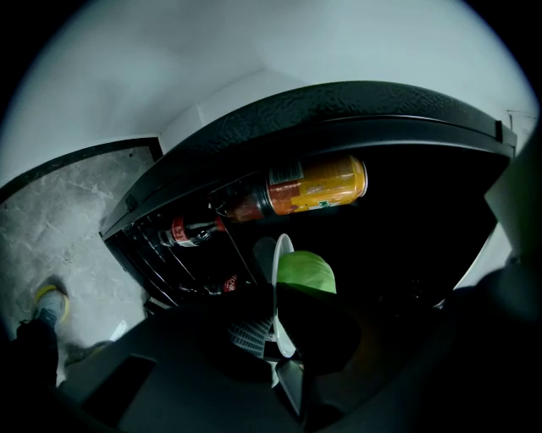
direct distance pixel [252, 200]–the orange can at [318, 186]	76 mm
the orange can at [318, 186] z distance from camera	131 mm
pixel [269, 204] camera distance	147 mm
